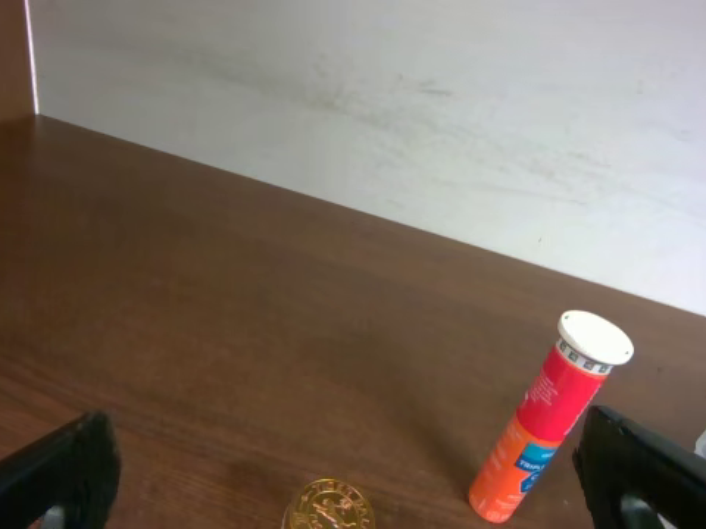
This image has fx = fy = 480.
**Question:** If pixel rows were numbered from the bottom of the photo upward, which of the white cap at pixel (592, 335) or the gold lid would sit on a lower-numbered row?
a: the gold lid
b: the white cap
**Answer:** a

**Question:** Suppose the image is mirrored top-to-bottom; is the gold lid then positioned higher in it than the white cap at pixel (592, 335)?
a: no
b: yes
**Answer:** b

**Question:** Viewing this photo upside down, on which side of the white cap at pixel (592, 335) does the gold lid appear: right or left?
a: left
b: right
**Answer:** b

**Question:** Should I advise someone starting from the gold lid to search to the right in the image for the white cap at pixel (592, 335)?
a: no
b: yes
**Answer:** b

